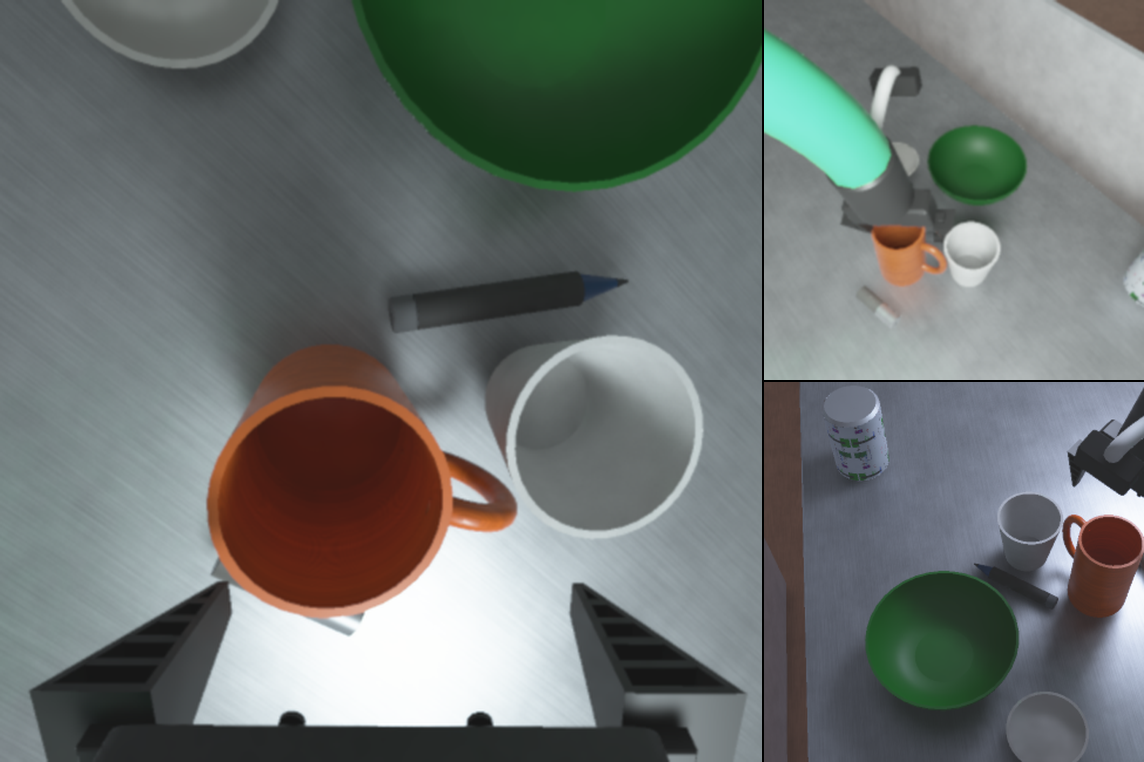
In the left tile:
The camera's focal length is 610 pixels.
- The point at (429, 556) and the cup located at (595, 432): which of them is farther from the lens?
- the cup located at (595, 432)
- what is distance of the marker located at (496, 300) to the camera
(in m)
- approx. 0.267 m
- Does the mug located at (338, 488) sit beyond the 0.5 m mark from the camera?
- no
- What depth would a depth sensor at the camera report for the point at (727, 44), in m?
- approx. 0.237 m
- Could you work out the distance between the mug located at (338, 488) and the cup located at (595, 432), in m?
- approx. 0.123 m
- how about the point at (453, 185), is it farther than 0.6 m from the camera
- no
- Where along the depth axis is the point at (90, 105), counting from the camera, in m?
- approx. 0.255 m
